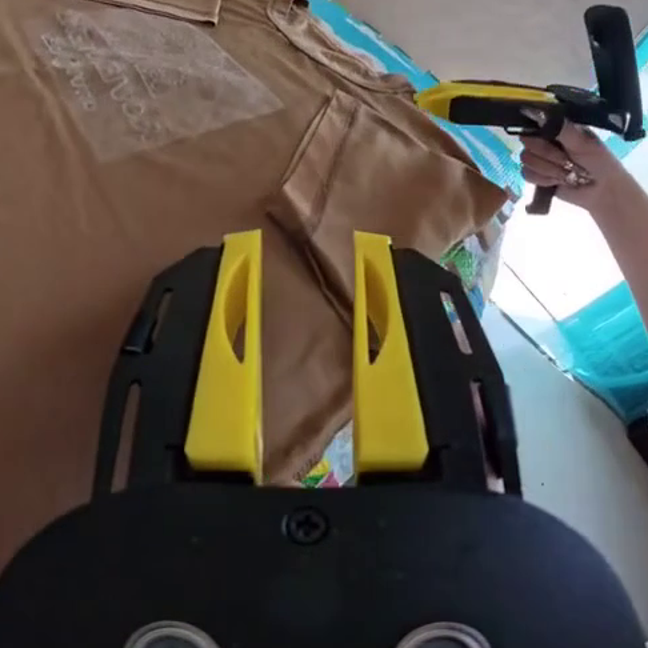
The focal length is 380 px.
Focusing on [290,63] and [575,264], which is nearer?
[290,63]

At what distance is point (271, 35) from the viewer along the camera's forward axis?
0.360m

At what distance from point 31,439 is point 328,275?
0.625ft

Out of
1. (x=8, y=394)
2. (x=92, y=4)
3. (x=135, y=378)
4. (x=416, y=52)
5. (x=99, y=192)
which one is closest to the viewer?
(x=135, y=378)

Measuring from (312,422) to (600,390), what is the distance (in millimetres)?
2393

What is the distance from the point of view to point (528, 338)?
5.626 ft

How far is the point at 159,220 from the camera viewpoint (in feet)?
0.676

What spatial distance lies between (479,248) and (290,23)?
1.294 feet

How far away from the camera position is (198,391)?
0.076 metres

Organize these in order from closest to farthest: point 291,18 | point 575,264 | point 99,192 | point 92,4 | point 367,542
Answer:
point 367,542 → point 99,192 → point 92,4 → point 291,18 → point 575,264

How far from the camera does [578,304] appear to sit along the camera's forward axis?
5.764 feet

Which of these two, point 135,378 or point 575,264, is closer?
point 135,378

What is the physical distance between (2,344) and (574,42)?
1581 millimetres

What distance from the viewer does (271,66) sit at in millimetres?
331

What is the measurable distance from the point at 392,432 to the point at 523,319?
194.8 cm

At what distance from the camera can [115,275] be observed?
0.181 meters

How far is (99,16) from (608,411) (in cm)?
264.3

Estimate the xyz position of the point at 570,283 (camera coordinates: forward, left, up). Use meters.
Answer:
(1.715, -1.281, 0.147)

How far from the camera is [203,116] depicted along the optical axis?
0.841 feet

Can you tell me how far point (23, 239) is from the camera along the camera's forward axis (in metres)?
0.160

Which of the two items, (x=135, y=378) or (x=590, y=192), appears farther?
(x=590, y=192)

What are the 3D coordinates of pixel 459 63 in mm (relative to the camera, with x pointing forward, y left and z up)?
(1135, -538, 962)

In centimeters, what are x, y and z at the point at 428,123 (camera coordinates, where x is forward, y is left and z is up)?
(41.5, -13.6, 24.7)
